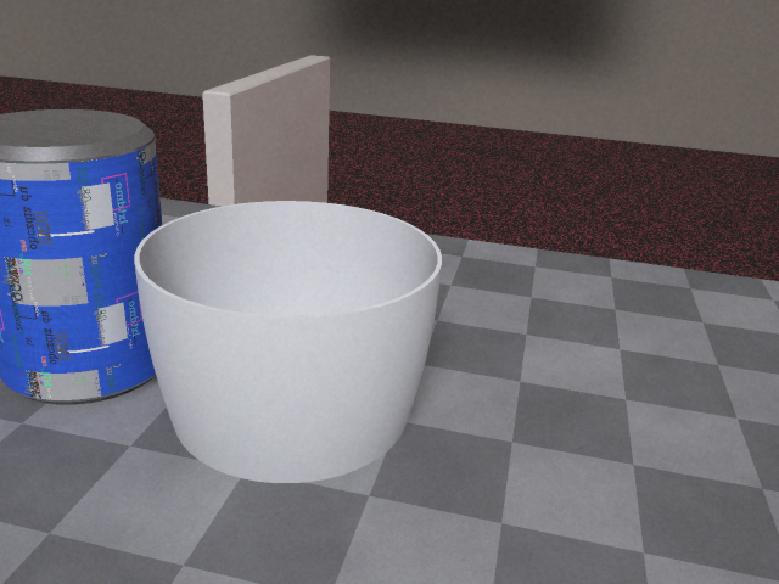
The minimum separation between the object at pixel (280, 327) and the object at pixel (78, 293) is 0.005 m.
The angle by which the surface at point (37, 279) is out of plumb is 0 deg.
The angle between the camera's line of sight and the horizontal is 25 deg.
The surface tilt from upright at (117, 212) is 0 deg.
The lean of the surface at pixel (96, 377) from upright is 0 deg.
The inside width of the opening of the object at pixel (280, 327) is 0.113 m.
